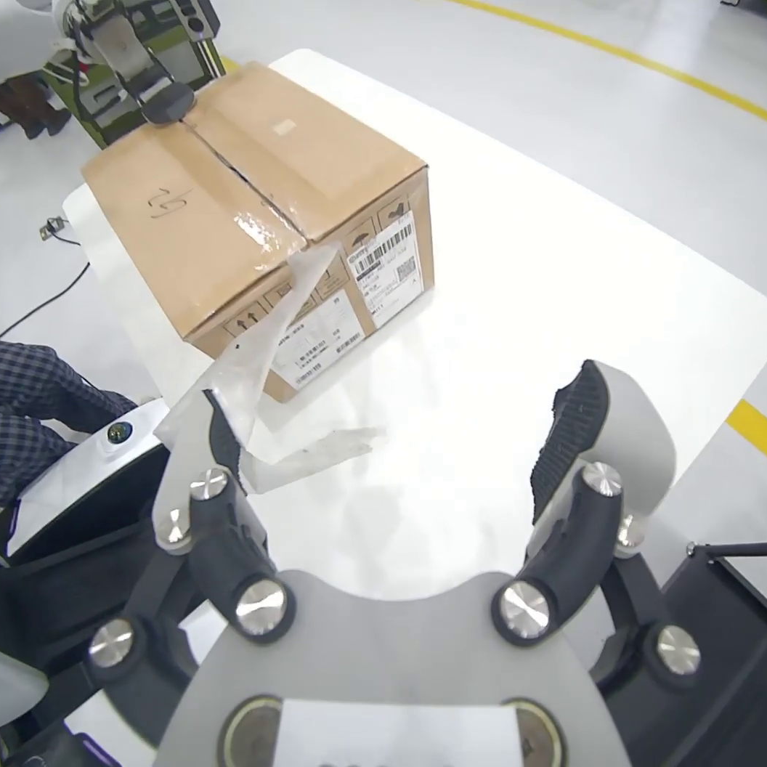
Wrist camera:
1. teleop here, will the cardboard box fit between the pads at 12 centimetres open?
Nope
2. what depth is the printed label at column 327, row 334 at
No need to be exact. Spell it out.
Thirty-seven centimetres
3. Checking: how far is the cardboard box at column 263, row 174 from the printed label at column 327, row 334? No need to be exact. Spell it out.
Sixteen centimetres
